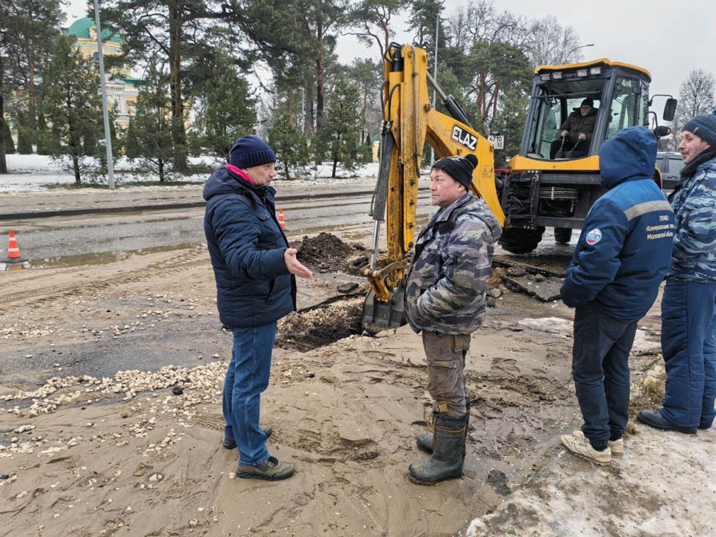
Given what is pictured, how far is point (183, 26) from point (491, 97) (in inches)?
1067

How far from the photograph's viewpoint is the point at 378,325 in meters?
5.72

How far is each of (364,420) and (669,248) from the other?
7.72ft

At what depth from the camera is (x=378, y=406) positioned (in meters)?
4.11

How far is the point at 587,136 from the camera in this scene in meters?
8.35

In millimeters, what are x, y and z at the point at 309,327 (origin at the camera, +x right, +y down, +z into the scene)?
(-574, 699, 6184)

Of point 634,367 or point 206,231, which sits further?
point 634,367

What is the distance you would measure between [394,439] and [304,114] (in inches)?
2169

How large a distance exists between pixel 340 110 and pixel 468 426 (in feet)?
80.1

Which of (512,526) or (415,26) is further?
(415,26)

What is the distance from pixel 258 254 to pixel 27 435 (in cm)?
234

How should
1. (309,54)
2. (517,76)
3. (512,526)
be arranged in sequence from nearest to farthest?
(512,526)
(309,54)
(517,76)

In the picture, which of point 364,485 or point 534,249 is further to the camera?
point 534,249

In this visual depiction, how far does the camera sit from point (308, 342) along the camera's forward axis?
5.84 metres

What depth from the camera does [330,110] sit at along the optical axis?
26609mm

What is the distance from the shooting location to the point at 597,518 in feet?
9.33

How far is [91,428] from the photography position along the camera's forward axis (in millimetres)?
3693

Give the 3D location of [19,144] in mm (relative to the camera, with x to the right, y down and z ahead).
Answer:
(-22727, -8326, 34719)

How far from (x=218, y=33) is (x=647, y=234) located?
24.9 m

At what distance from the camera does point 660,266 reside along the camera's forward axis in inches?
123

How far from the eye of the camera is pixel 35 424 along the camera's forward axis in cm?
373

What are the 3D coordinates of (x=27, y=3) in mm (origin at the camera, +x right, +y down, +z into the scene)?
(-14917, -11984, 23406)

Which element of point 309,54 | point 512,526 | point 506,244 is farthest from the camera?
point 309,54
